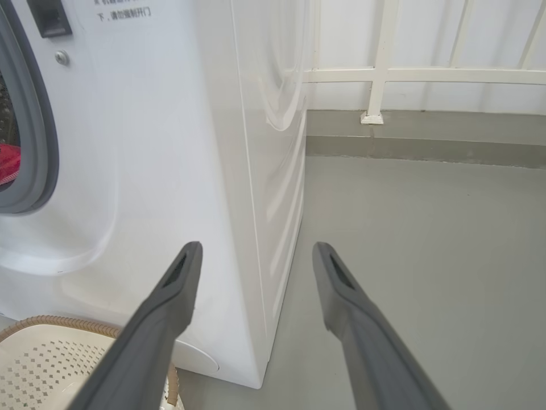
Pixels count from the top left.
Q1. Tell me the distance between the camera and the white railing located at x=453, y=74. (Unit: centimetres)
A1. around 97.3 centimeters

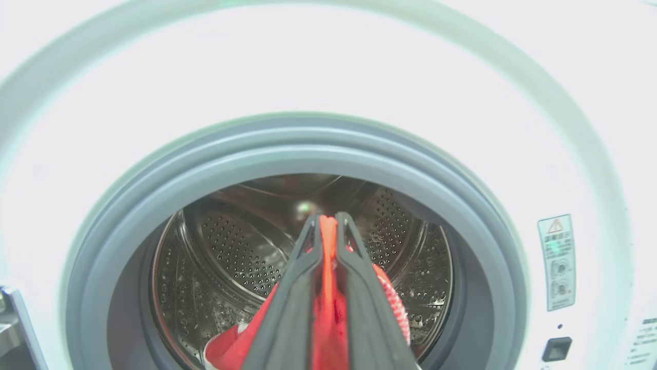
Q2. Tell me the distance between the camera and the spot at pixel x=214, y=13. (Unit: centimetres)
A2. around 12.2 centimeters

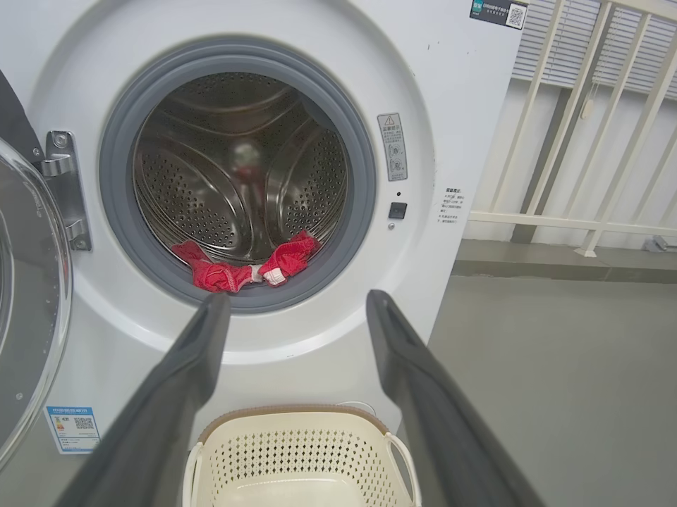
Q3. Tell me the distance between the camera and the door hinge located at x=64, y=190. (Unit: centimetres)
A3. around 36.5 centimeters

